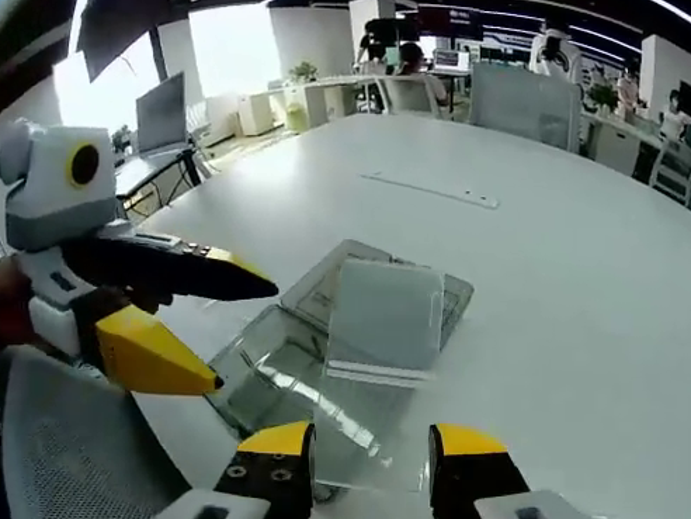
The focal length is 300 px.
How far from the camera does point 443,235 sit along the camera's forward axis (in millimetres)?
425

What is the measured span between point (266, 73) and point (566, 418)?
5496mm

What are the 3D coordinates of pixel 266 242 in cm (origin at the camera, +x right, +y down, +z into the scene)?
(-12.8, -2.9, 46.8)

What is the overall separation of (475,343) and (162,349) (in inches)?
10.98

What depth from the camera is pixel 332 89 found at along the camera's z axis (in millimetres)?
3787

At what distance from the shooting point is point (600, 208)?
460mm

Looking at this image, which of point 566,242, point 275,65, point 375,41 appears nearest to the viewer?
point 566,242

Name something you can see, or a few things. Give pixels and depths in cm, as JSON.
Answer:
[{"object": "white table", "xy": [563, 289], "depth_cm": 30.9}]

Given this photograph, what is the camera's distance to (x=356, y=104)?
411.2cm

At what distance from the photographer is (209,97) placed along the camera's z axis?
3786 millimetres

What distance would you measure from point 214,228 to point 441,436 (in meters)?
0.553

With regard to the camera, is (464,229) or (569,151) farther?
(569,151)

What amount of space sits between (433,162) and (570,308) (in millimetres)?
481

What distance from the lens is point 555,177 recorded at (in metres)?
0.578

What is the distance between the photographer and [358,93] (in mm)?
4034

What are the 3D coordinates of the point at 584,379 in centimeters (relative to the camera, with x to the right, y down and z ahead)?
(24.6, 11.5, 21.0)

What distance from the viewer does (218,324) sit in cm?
34.1

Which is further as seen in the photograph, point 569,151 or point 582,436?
point 569,151
